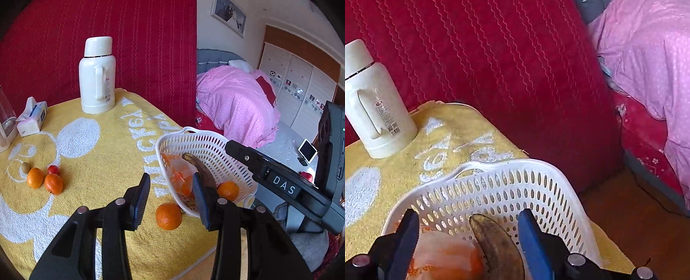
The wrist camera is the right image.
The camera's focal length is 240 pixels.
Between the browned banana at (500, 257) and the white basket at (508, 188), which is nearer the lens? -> browned banana
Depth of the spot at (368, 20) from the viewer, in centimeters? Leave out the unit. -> 70.2
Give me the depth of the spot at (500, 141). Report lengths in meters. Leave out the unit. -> 0.406
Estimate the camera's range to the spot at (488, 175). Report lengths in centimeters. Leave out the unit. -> 22.8
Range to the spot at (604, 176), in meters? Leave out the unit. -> 1.191
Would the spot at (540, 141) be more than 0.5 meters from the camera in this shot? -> Yes.
